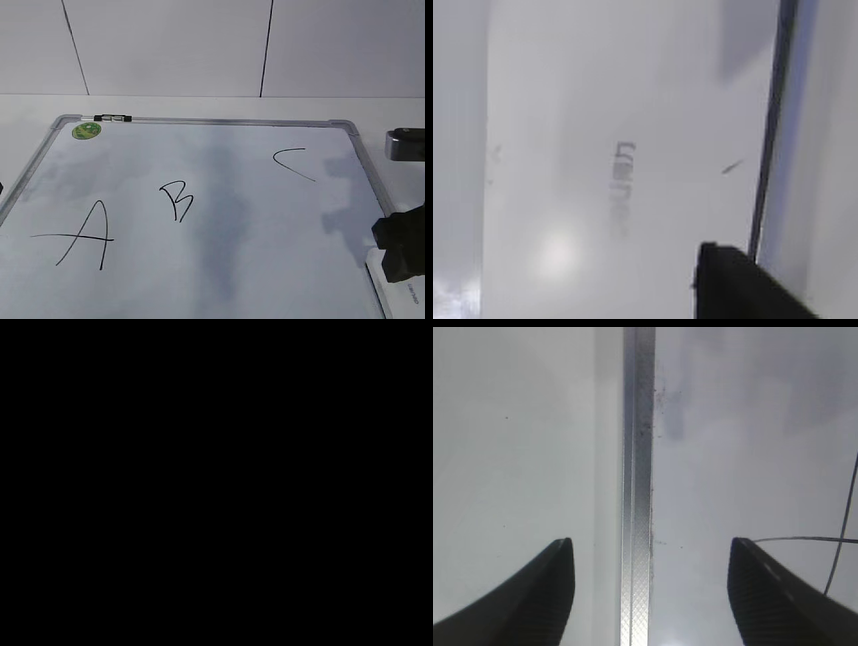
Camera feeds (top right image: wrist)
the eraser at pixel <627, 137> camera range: 17 cm
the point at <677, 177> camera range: 17 cm
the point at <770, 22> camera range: 17 cm
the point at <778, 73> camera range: 20 cm
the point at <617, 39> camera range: 16 cm
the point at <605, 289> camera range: 18 cm
